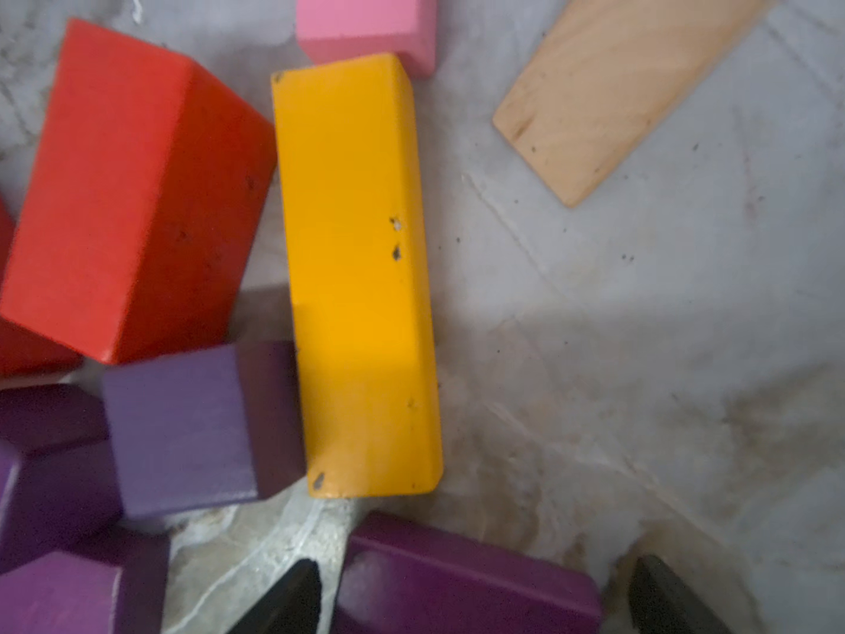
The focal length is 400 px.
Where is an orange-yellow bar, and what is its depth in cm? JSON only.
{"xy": [346, 104], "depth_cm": 8.6}
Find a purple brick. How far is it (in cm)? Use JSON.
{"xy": [204, 412], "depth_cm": 7.8}
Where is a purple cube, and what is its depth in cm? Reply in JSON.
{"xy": [468, 619], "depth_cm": 8.9}
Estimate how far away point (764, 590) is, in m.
0.094
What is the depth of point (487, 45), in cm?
9.6
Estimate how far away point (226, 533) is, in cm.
11.1
